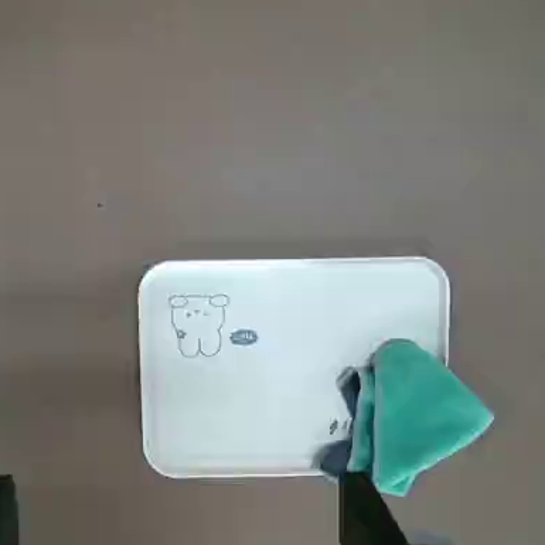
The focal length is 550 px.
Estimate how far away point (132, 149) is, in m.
0.533
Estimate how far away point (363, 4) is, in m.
0.523
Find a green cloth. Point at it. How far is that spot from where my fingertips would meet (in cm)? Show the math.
Where the fingertips would meet: pixel (182, 476), depth: about 15.6 cm
Green cloth: pixel (416, 412), depth: about 51.8 cm
Forward = object depth - fingertip depth = 51.8 - 15.6 = 36.2 cm
Right of the fingertips: about 20.2 cm
Down from the fingertips: about 6.7 cm
Straight-line distance = sqrt(forward^2 + right^2 + down^2) = sqrt(36.2^2 + 20.2^2 + 6.7^2) = 42.0 cm
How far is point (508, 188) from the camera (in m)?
0.541
